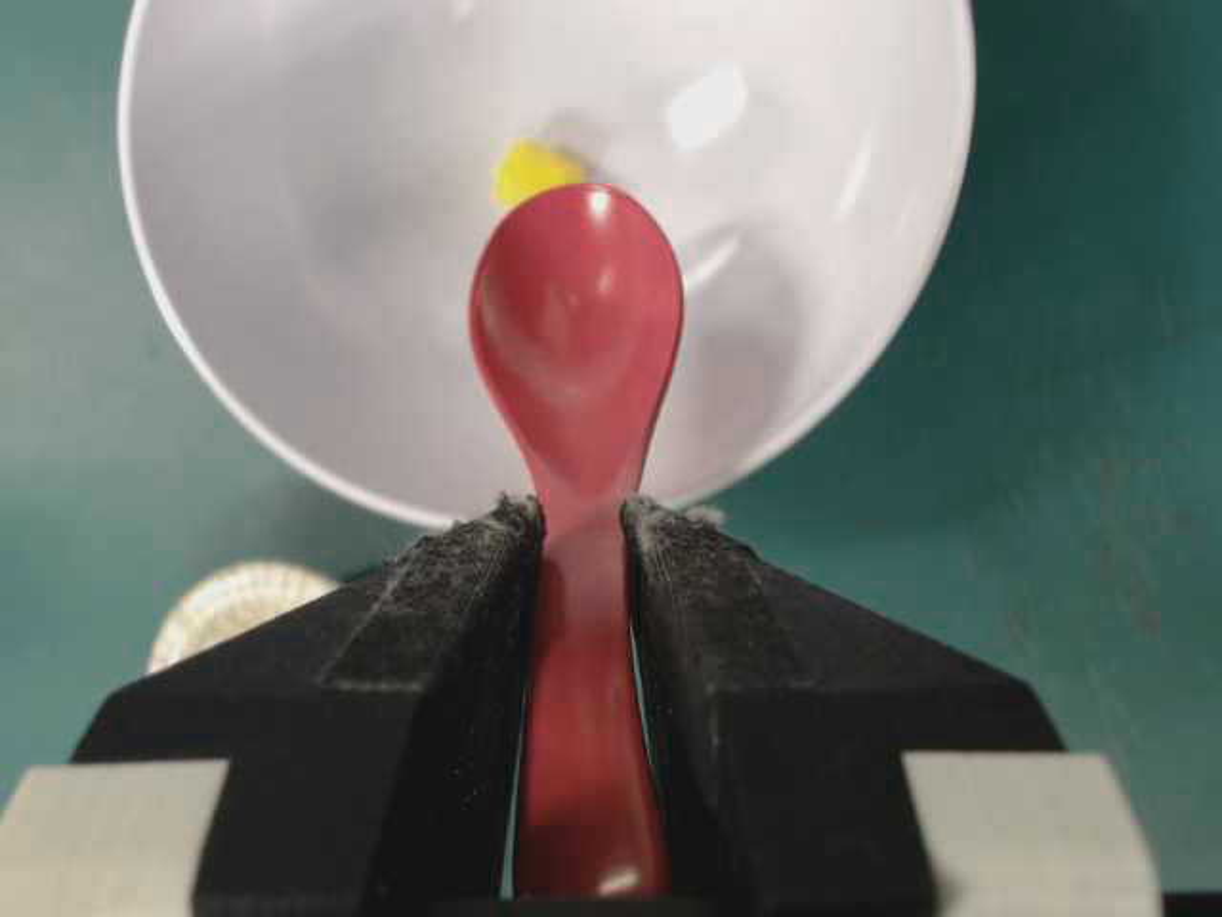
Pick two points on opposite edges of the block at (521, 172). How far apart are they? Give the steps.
Real span ≈ 1.6 cm
Endpoints: (495, 182), (569, 156)
Span in the image = √((569 − 495)² + (182 − 156)²) = 78 px
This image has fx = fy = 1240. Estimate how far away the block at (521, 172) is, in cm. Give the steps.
Depth = focal length × real span / span in the image = 1240 × 1.6 / 78 = 25.4 cm
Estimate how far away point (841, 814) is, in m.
0.075
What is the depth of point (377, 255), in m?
0.259
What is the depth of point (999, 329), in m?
0.258
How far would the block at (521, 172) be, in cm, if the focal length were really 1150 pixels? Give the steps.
Depth = focal length × real span / span in the image = 1150 × 1.6 / 78 = 23.6 cm
